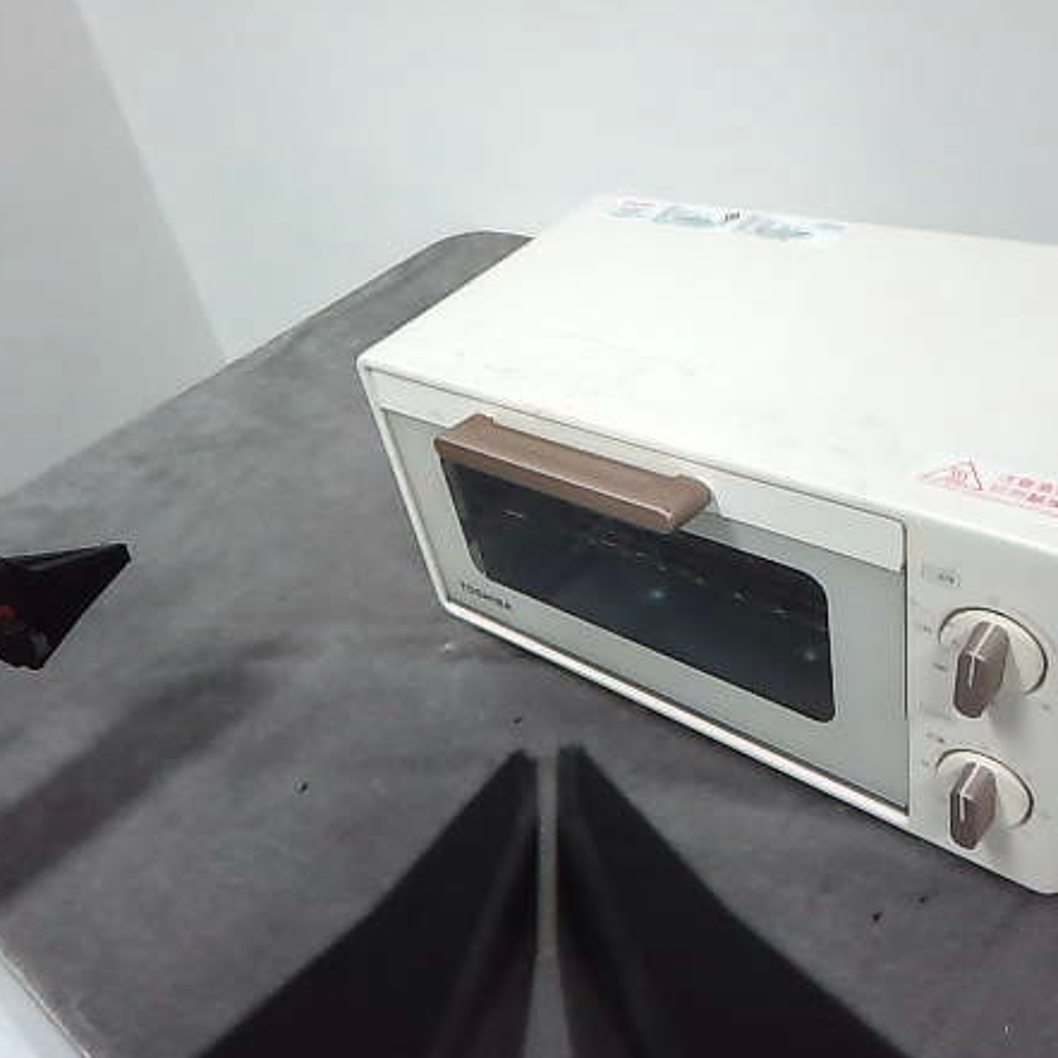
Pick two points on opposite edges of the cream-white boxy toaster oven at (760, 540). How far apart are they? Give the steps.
True size ≈ 26.9 cm
Opposite edges: (676, 719), (907, 230)
Apparent size = √((907 - 676)² + (719 - 230)²) = 541 px
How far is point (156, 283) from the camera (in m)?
1.66
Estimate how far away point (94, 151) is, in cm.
153.5
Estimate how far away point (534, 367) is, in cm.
49.8
